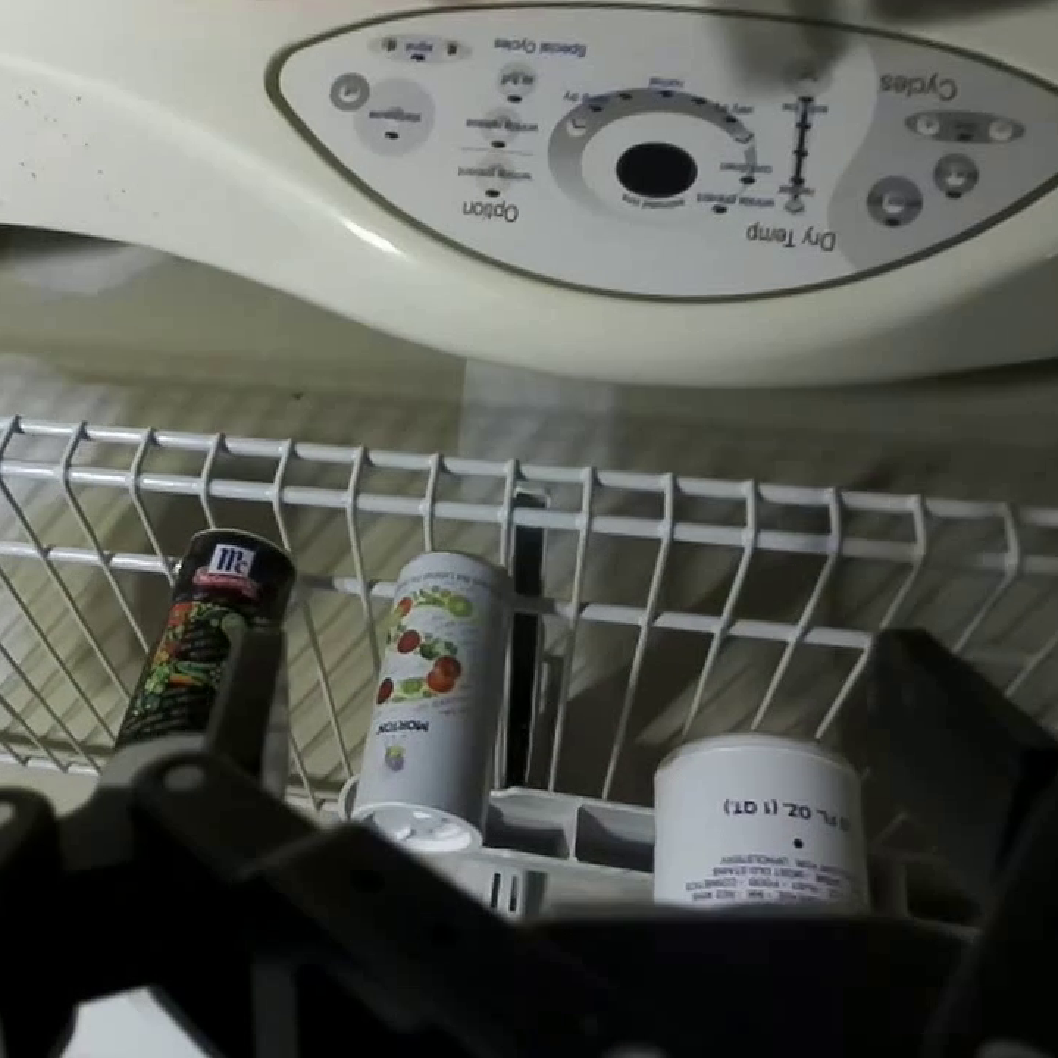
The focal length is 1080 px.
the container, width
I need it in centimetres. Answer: 3.9
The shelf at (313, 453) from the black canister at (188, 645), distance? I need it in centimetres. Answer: 7.7
